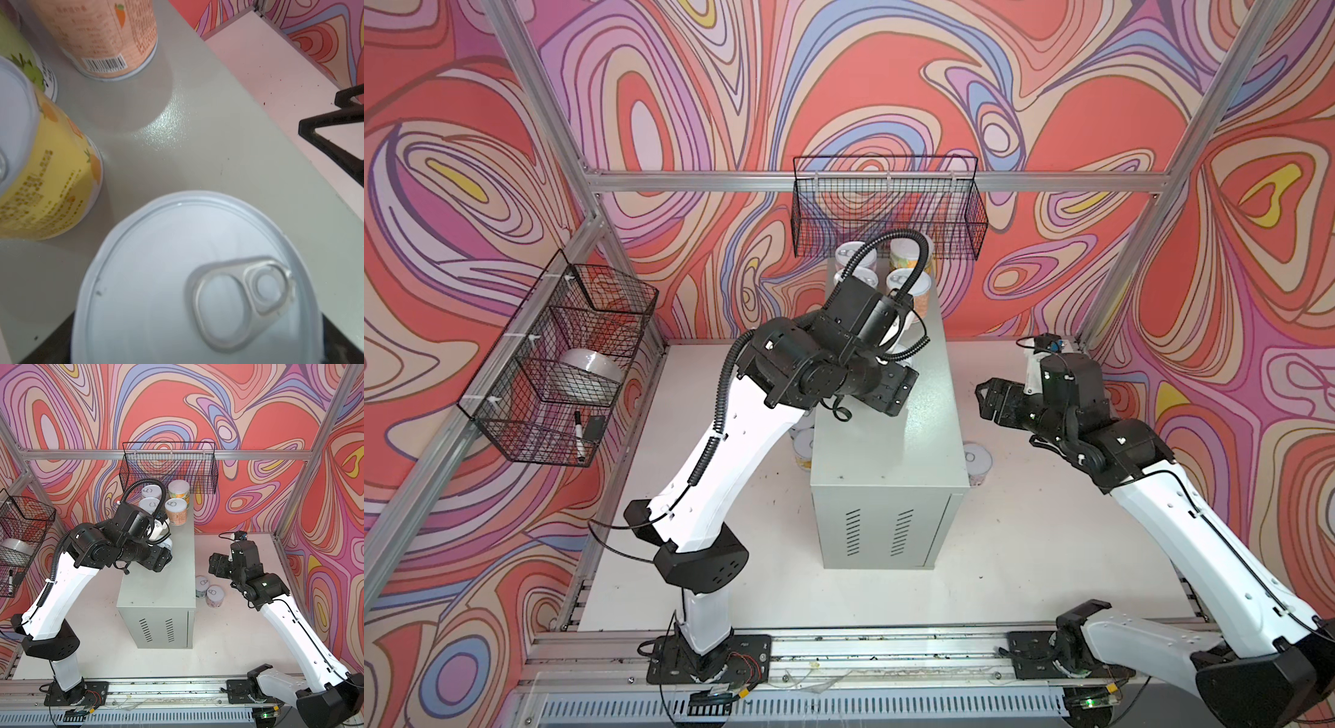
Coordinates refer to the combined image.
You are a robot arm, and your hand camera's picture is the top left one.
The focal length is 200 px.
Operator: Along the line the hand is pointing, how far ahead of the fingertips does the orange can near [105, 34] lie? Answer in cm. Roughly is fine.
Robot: 9 cm or so.
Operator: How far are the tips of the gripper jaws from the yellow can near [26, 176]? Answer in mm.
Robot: About 85 mm from the yellow can near [26, 176].
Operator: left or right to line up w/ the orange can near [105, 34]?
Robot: Left!
